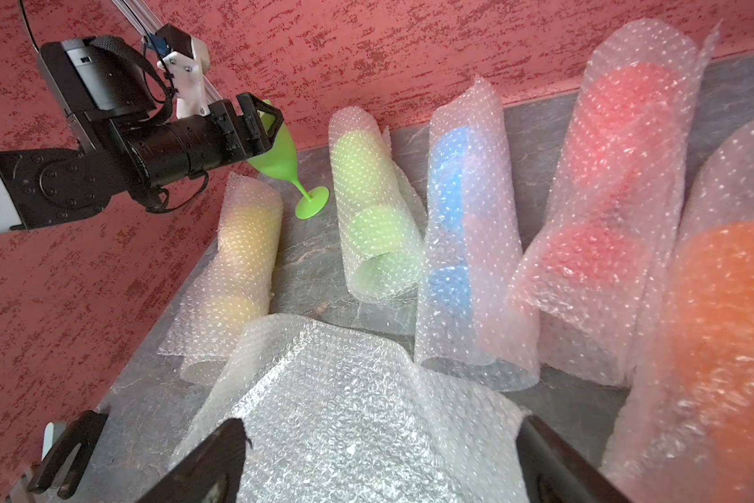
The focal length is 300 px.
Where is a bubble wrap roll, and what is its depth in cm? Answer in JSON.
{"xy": [599, 245], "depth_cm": 19.8}
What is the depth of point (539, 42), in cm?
40.5
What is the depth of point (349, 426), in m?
0.298
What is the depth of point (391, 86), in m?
0.534
